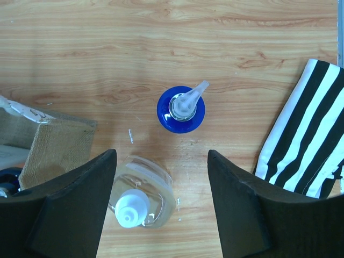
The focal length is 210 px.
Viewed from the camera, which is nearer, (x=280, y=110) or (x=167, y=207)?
(x=167, y=207)

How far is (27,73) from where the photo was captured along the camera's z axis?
0.371 m

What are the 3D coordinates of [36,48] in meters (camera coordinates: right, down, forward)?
(-0.241, -0.142, 0.372)

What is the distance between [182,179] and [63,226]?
306 mm

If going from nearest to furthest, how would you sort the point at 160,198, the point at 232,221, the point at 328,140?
1. the point at 232,221
2. the point at 160,198
3. the point at 328,140

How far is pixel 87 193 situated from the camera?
0.096m

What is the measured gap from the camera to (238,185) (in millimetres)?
84

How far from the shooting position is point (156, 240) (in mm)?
368

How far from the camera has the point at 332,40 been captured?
14.92 inches

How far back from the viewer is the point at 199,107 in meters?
0.232

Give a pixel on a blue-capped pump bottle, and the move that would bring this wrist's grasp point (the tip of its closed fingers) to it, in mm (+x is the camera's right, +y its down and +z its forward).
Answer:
(182, 109), offset (17, -36, 47)

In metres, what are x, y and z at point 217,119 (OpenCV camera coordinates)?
(0.084, -0.013, 0.373)

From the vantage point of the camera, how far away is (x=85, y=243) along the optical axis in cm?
9.5

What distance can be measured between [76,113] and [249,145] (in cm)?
31.4

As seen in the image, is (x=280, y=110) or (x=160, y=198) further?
(x=280, y=110)

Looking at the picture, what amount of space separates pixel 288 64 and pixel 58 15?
1.393 feet

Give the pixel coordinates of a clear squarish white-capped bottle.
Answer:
[141, 198]

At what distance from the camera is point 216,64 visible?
0.375 meters
